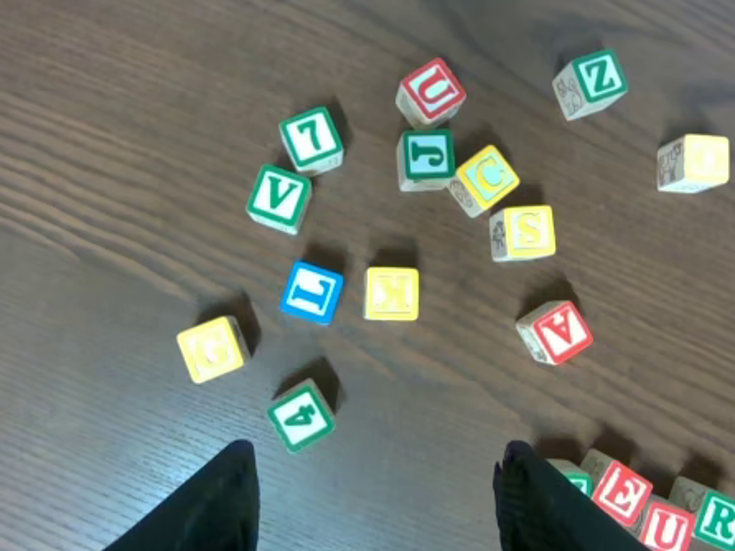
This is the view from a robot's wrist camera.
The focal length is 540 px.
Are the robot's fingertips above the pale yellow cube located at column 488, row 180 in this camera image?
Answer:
No
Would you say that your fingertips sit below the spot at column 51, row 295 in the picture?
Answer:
Yes
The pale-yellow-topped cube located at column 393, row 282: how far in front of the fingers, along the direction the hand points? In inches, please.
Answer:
8.2 inches
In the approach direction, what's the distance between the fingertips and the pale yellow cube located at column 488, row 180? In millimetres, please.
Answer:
244 millimetres
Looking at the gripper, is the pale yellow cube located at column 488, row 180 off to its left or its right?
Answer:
Right
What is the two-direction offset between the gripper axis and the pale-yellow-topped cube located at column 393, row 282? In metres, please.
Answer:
Right by 0.012 metres; down by 0.065 metres
